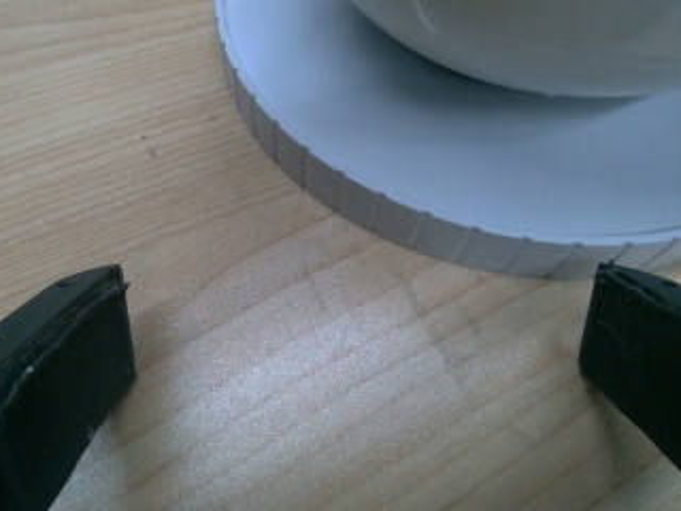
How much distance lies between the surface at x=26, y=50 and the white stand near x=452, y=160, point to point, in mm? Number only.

162

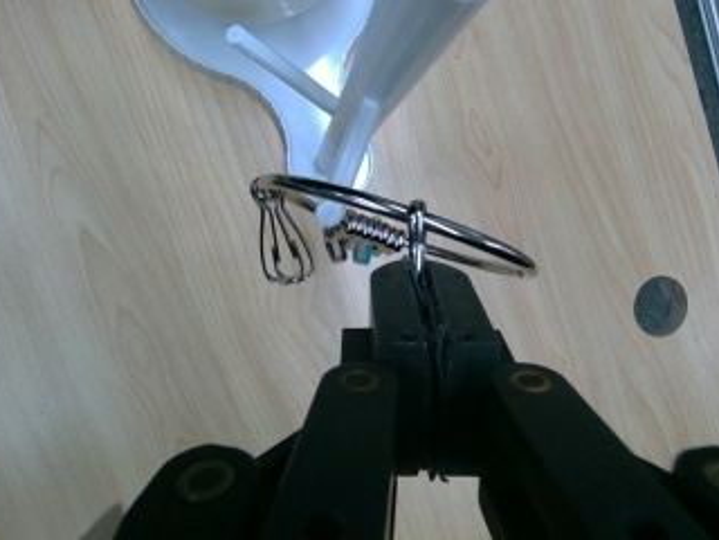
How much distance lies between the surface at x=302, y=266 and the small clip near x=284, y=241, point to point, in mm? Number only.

21

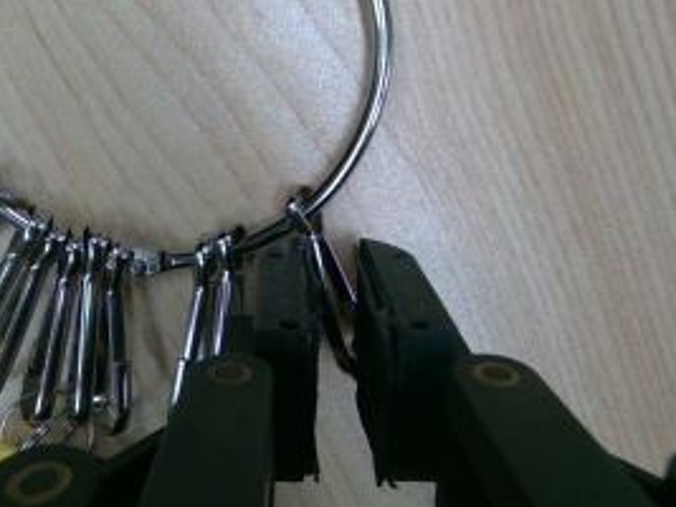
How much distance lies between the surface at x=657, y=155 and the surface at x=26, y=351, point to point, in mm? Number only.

136

